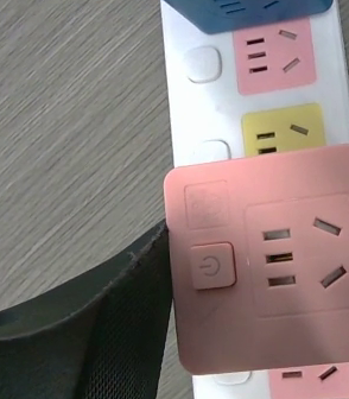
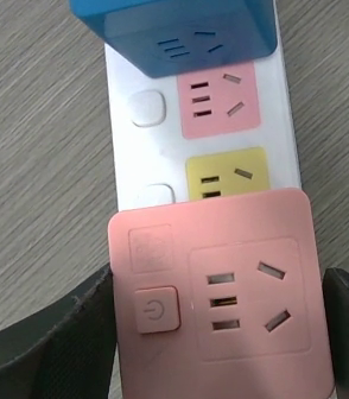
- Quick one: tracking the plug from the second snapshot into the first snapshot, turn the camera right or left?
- right
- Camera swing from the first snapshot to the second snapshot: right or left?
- right
